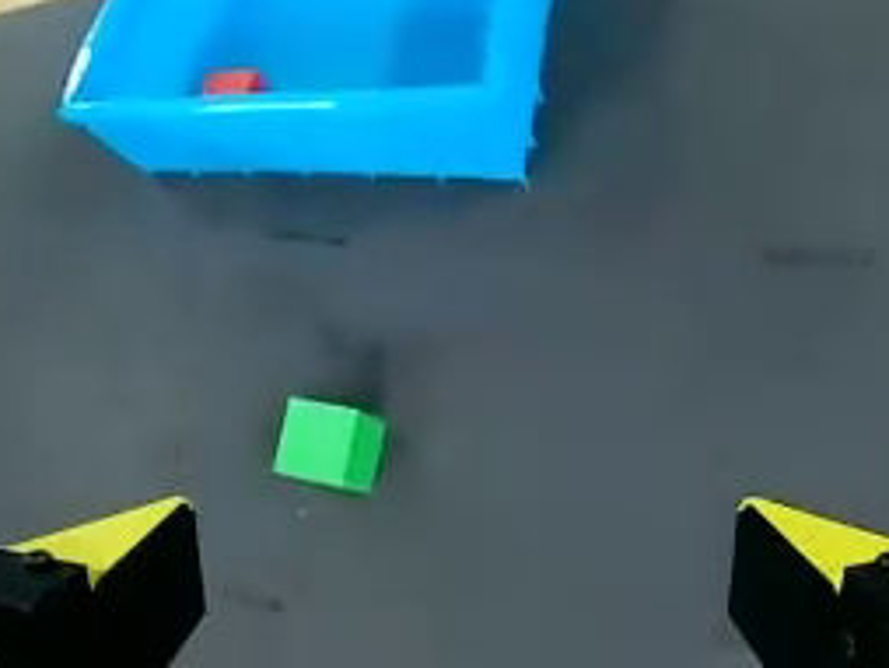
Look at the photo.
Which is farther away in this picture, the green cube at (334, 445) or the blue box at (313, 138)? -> the blue box
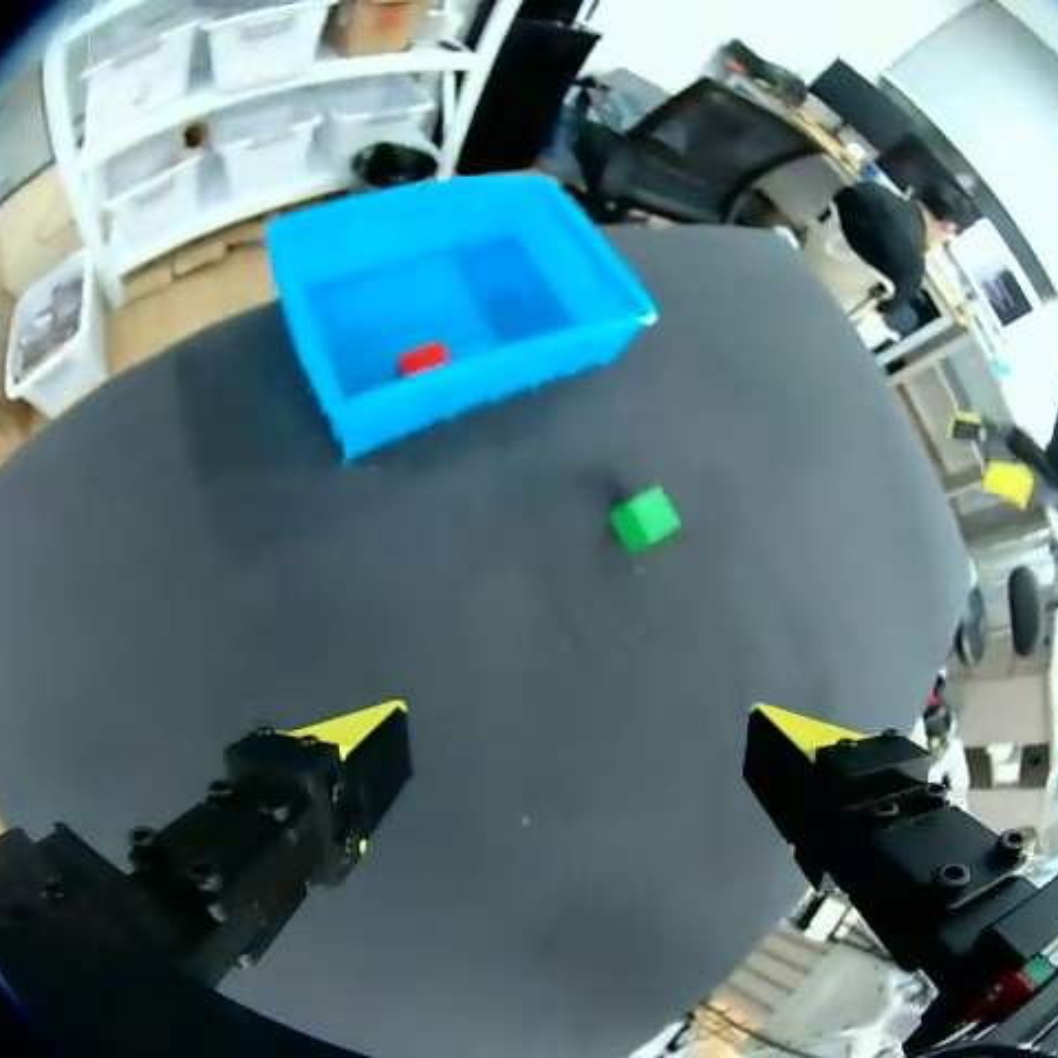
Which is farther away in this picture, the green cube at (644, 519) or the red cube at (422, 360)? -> the green cube
